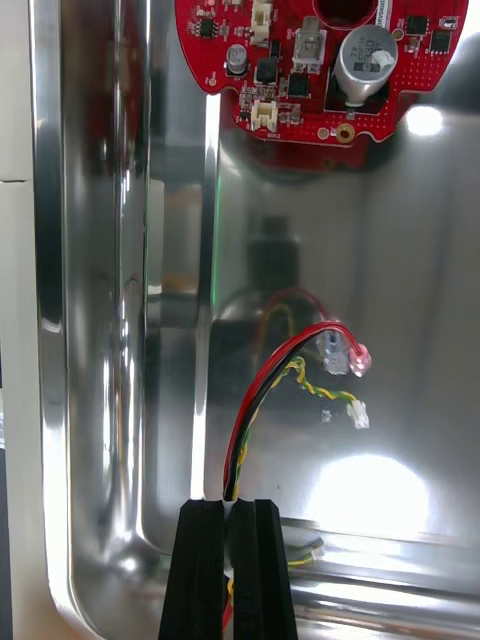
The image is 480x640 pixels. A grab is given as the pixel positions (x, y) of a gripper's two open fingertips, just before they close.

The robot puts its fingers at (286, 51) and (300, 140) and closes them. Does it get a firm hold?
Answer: No

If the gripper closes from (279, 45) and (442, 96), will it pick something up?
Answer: Yes

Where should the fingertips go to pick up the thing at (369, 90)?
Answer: [[299, 56], [416, 99]]

